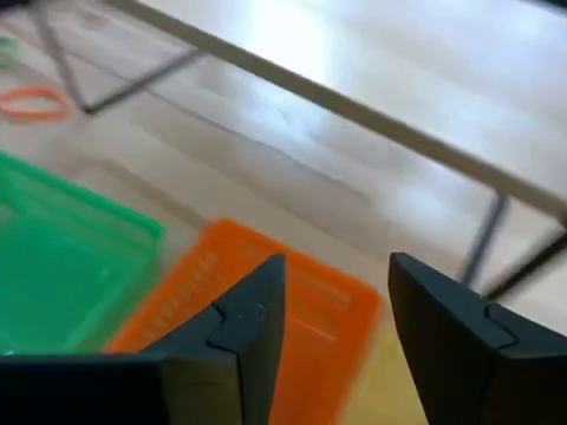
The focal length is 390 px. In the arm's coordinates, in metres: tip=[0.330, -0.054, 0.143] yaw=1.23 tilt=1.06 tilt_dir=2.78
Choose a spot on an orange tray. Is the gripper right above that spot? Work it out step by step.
Orange tray: pixel (331, 301)
Going straight down, the gripper lands at: (323, 386)
Error right in the image ~ 0.006 m
Error up in the image ~ 0.051 m
Image right, in the arm's axes = (cos(yaw), sin(yaw)) = (cos(1.23), sin(1.23)) = (0.334, 0.942)
Image up, in the arm's axes = (-sin(yaw), cos(yaw)) = (-0.942, 0.334)
Move = error right * image right + error up * image up = 0.006 * (0.334, 0.942) + 0.051 * (-0.942, 0.334) = (-0.046, 0.023) m
Goal = tip + move = (0.330, -0.054) + (-0.046, 0.023) = (0.284, -0.031) m
Distance to move = sqrt((-0.046)**2 + 0.023**2) = 0.051 m
Lined up (within 0.02 m)? 0.051 >= 0.02, so no
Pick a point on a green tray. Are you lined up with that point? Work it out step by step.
Green tray: pixel (47, 252)
Going straight down, the gripper lands at: (323, 386)
Error right in the image ~ -0.196 m
Error up in the image ~ 0.098 m
Image right, in the arm's axes = (cos(yaw), sin(yaw)) = (cos(1.23), sin(1.23)) = (0.334, 0.942)
Image up, in the arm's axes = (-sin(yaw), cos(yaw)) = (-0.942, 0.334)
Move = error right * image right + error up * image up = -0.196 * (0.334, 0.942) + 0.098 * (-0.942, 0.334) = (-0.158, -0.152) m
Goal = tip + move = (0.330, -0.054) + (-0.158, -0.152) = (0.172, -0.206) m
Distance to move = sqrt((-0.158)**2 + (-0.152)**2) = 0.219 m
Lined up (within 0.02 m)? 0.219 >= 0.02, so no
